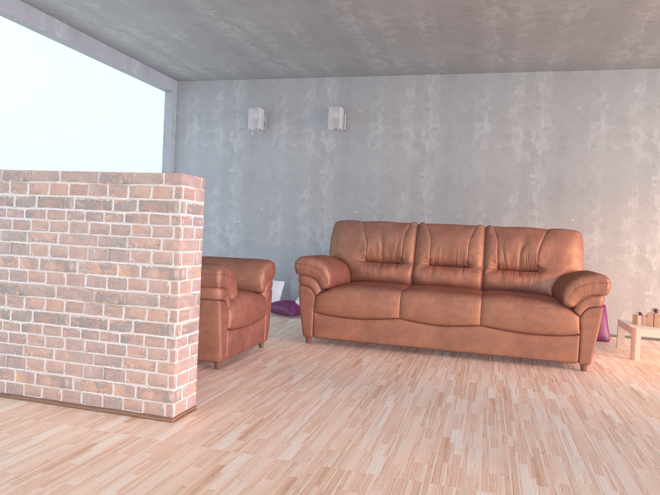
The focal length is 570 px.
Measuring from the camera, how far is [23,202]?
2.62m

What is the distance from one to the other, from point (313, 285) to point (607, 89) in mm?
3384

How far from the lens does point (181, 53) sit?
5409 millimetres

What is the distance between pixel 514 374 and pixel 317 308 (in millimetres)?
1448

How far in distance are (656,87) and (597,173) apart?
35.7 inches

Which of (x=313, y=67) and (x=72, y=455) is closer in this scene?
(x=72, y=455)

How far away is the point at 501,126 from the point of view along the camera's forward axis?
5.56 metres

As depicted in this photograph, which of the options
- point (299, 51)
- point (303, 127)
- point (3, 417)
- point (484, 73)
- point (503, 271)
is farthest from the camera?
point (303, 127)

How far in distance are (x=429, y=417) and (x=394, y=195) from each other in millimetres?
3446

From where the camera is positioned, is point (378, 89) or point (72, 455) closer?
point (72, 455)

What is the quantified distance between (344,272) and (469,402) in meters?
1.91

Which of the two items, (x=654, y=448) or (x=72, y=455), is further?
(x=654, y=448)

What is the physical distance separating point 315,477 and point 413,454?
45cm

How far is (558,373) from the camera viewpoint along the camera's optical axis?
370 cm

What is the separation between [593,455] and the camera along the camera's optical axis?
89.8 inches

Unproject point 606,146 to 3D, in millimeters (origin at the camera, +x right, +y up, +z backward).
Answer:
(2566, 937, -5311)

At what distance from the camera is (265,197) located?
6211 mm

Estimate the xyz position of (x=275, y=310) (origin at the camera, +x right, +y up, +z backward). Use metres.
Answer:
(-0.53, -0.62, -5.61)

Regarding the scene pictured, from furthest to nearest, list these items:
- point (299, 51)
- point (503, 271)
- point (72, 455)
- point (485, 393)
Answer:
point (299, 51)
point (503, 271)
point (485, 393)
point (72, 455)

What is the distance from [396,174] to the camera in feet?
19.1

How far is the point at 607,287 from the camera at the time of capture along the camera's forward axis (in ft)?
12.2

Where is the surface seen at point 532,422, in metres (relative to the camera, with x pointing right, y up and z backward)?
(0.94, -0.81, -2.66)

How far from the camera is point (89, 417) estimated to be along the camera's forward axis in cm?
243
